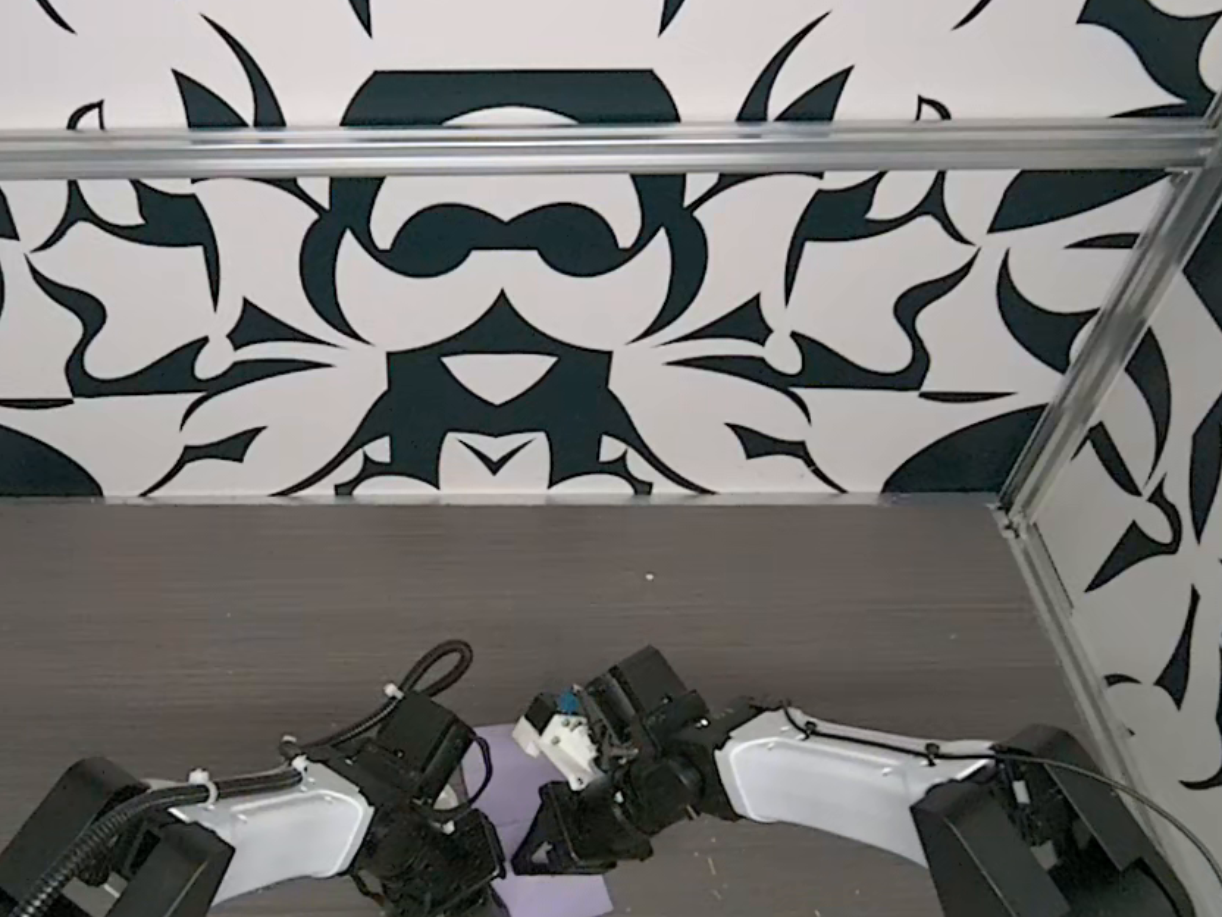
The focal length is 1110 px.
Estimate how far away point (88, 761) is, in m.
0.549
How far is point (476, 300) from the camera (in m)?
1.097
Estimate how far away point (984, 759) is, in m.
0.563
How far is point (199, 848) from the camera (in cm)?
51.3
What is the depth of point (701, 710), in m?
0.805
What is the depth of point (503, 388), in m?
1.178
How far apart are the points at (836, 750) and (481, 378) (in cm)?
65.4
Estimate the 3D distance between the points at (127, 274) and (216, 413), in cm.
17.7
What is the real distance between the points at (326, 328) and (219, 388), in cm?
13.7
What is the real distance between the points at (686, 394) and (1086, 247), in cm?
38.9
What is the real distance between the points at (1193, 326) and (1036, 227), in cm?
16.6
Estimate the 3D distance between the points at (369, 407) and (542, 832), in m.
0.518
